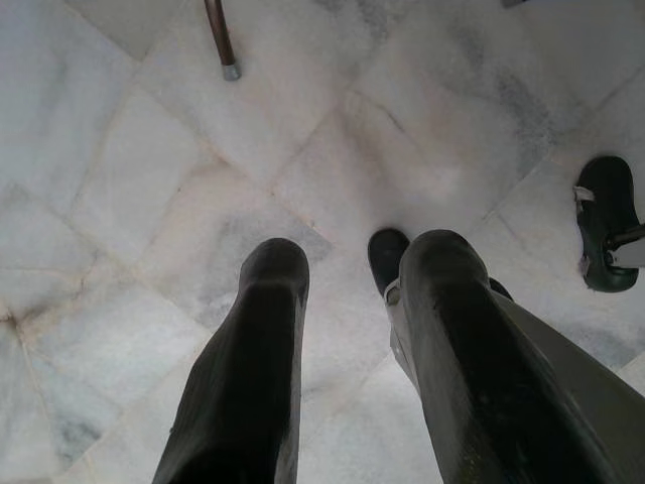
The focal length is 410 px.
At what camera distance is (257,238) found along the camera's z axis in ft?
2.04

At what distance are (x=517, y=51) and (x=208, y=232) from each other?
51.1 centimetres

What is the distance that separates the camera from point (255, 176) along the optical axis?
1.995 ft

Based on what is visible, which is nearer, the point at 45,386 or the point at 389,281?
the point at 389,281

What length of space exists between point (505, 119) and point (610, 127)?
0.14 metres

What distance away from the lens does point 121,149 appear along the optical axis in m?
0.62

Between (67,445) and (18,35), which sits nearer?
(18,35)

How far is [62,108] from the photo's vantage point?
24.55 inches

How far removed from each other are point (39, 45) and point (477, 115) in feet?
2.15

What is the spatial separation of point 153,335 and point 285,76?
1.488 ft

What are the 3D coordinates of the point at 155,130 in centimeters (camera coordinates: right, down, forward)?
(-25.2, -16.3, 61.1)

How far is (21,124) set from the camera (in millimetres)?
632

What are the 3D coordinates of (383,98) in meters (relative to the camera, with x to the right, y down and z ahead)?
(0.083, -0.201, 0.584)

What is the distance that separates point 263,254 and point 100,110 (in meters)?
0.65

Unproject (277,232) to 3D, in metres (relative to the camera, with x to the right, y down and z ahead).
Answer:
(-0.071, -0.011, 0.617)

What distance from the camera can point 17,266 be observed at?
2.171 ft

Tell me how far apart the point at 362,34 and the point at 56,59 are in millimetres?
459

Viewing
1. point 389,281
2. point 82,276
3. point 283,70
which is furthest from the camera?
point 82,276

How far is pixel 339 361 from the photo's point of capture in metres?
0.64

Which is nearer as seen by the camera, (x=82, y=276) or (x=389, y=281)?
(x=389, y=281)

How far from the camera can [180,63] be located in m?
0.60

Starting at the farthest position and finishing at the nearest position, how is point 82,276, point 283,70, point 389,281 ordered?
point 82,276 → point 283,70 → point 389,281

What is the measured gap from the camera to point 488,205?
593 millimetres
